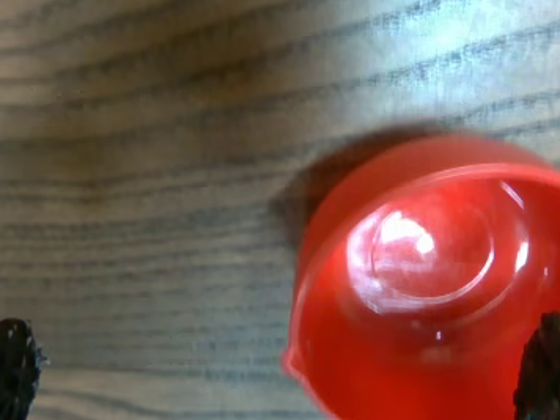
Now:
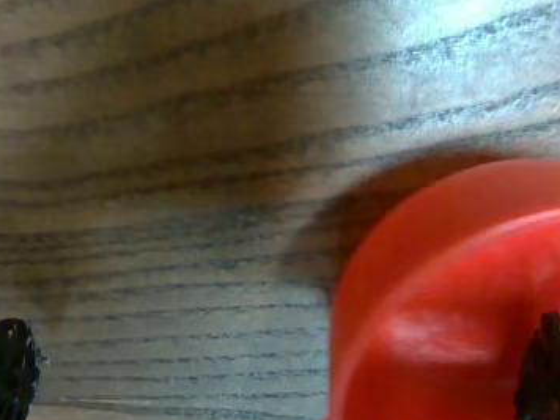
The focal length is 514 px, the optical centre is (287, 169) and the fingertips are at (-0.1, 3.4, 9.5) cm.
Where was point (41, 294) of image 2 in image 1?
[86, 275]
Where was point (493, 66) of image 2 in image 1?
[458, 87]
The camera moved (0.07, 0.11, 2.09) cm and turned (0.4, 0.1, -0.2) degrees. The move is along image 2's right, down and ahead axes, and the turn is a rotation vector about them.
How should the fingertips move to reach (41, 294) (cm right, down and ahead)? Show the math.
Same point in image 1: (86, 275)
Lens distortion: small
Without the rotation = (86, 275) rotated by (-0.4, -0.1, 0.2) degrees = (84, 278)
Parallax in x = 84 - 41 = 43 px
Pixels from centre = 84 - 287 = -203 px
Depth = (focal length × move right - pixels from centre × move ahead) / parallax = (514 × 0.07 - (-203) × 2.09) / 43 = (35.98 - (-424.27)) / 43 = 460.25 / 43 = 10.7 cm
Right of the camera = (x - centre x) × depth / focal length = (41 - 287) × 10.7 / 514 = -5.1 cm
Down from the camera = (y - centre y) × depth / focal length = (294 - 169) × 10.7 / 514 = 2.6 cm
From the fingertips = (right, down, depth) - fingertips = (-5.1, 2.6, 10.7) - (-0.1, 3.4, 9.5) = (-5.0, -0.8, 1.2) cm
Would closing now pinch that exact spot? no
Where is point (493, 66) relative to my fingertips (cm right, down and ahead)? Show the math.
Same point in image 1: (458, 87)
Lens distortion: small
Without the rotation = (458, 87) rotated by (-0.4, -0.1, 0.2) degrees = (457, 91)
Parallax in x = 457 - 493 = -36 px
Pixels from centre = 457 - 287 = 170 px
Depth = (focal length × move right - pixels from centre × move ahead) / parallax = (514 × 0.07 - 170 × 2.09) / (-36) = (35.98 - 355.3) / (-36) = -319.32 / (-36) = 8.9 cm
Right of the camera = (x - centre x) × depth / focal length = (493 - 287) × 8.9 / 514 = 3.6 cm
Down from the camera = (y - centre y) × depth / focal length = (66 - 169) × 8.9 / 514 = -1.8 cm
From the fingertips = (right, down, depth) - fingertips = (3.6, -1.8, 8.9) - (-0.1, 3.4, 9.5) = (3.7, -5.2, -0.6) cm
Would closing now pinch that exact spot? no
